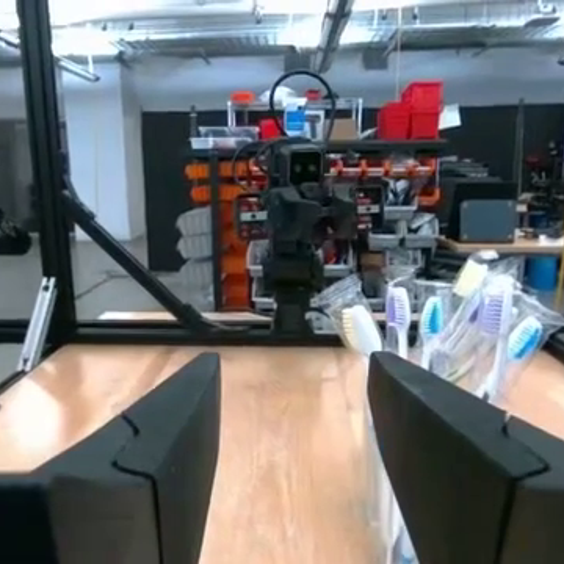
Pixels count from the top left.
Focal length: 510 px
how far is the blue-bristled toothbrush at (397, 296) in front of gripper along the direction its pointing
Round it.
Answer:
approx. 24cm
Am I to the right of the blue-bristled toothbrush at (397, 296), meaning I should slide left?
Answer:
no
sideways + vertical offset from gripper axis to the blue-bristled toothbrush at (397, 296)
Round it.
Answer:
right by 10cm and down by 8cm
